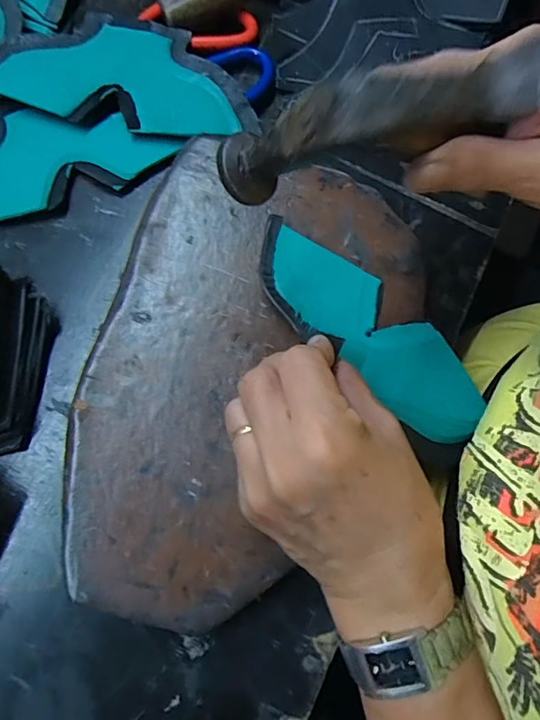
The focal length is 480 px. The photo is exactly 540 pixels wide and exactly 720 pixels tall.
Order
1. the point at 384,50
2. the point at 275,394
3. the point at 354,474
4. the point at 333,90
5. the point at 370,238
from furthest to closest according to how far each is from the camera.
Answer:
the point at 384,50, the point at 370,238, the point at 275,394, the point at 354,474, the point at 333,90

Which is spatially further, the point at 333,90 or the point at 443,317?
the point at 443,317

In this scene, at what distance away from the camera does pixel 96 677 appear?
0.233m

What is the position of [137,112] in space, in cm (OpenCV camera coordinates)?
(-8.6, -16.1, 31.3)

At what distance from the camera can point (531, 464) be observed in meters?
0.215

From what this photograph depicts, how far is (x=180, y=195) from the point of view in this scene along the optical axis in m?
0.294

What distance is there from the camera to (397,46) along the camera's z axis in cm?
33.7

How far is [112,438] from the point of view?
246 millimetres

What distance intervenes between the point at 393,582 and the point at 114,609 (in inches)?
5.01

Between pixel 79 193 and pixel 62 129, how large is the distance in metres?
0.044

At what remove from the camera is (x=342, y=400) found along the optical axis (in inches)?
7.68

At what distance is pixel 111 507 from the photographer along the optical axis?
237 mm

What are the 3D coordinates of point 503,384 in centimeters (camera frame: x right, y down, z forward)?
(12.6, 1.3, 26.1)

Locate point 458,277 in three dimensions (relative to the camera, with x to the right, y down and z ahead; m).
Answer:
(0.122, -0.053, 0.312)

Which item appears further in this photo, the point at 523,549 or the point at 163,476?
the point at 163,476

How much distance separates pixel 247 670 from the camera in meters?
0.239

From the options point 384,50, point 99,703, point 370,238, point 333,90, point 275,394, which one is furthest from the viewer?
point 384,50

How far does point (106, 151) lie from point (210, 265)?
4.39 inches

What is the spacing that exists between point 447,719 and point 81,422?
20.9 centimetres

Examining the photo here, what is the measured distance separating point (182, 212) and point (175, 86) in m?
0.097

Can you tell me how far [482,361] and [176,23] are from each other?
0.313 metres

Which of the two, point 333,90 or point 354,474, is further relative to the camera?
point 354,474

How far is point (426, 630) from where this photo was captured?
19.8 cm
